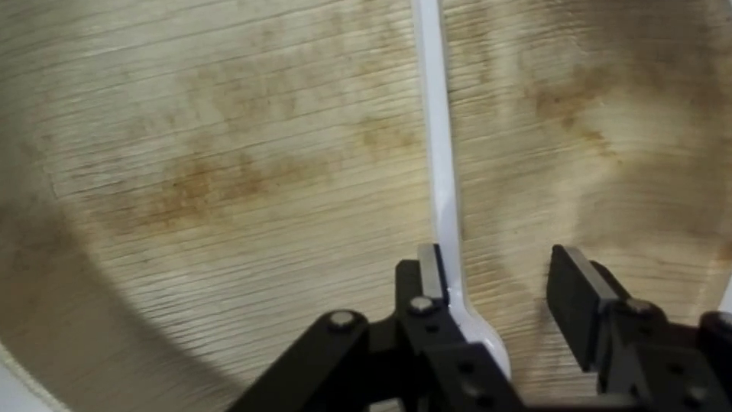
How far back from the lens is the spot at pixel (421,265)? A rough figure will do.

0.15 metres

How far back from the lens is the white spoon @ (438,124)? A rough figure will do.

0.16 metres

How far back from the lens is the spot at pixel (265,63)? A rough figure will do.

0.17 metres

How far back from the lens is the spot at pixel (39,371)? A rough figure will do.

0.20 metres

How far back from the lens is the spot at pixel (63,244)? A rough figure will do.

0.20 metres

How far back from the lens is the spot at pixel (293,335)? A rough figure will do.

0.21 metres

